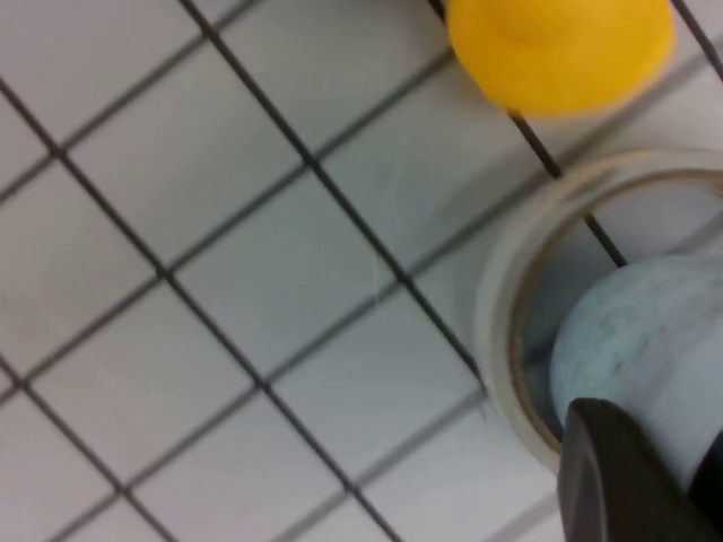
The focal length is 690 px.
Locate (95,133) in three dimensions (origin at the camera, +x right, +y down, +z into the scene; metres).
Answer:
(-0.066, -0.036, 0.171)

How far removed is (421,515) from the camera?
0.19 m

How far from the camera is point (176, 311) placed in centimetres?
17.9

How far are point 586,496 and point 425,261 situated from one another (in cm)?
10.4

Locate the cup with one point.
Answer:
(639,334)

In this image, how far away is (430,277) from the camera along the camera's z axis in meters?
0.18

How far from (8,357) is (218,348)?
53 mm

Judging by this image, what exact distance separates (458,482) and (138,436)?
87 millimetres

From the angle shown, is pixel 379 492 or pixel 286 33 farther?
pixel 379 492

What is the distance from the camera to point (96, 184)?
17.3 centimetres

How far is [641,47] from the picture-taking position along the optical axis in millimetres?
162

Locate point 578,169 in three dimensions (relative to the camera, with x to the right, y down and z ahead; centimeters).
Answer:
(5.4, -2.7, 17.4)

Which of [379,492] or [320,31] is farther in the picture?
[379,492]

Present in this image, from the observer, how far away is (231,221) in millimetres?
174

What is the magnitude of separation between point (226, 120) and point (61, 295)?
6.2 cm

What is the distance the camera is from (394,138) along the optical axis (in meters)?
0.17

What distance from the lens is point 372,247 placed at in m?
0.18
